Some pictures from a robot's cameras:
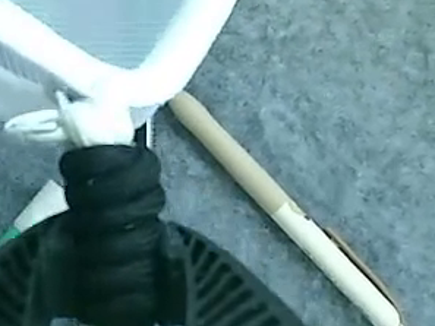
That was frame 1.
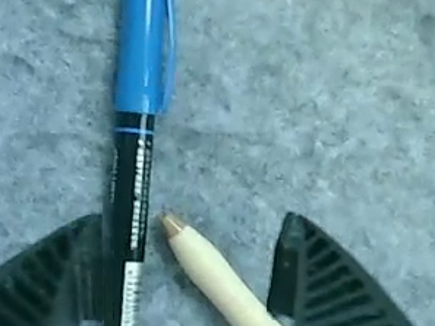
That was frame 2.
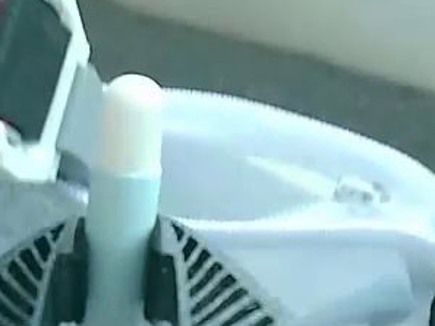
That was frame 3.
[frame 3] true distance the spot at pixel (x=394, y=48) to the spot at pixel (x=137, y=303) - 452 millimeters.
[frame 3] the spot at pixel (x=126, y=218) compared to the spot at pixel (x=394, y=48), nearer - The spot at pixel (x=126, y=218).
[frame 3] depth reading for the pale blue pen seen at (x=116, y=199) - 116 millimeters.
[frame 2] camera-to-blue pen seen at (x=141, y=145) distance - 185 millimeters.
